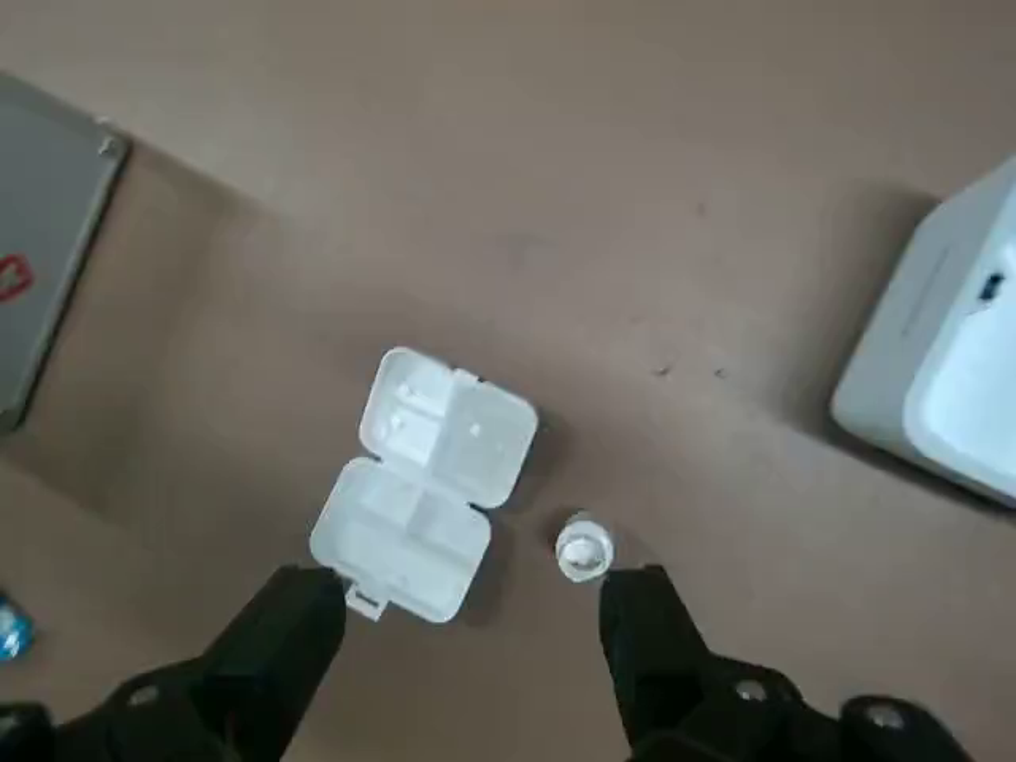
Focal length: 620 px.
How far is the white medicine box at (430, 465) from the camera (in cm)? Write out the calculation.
True size: about 16.4 cm
Edges: (369, 617), (468, 374)
Size in pixels = sqrt((468 - 369)^2 + (617 - 374)^2) = 262 px
Distance = focal length * true size / size in pixels = 620 * 16.4 / 262 = 38.8 cm
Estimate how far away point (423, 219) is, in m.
0.415
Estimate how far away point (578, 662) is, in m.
0.397
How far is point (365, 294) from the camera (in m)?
0.423
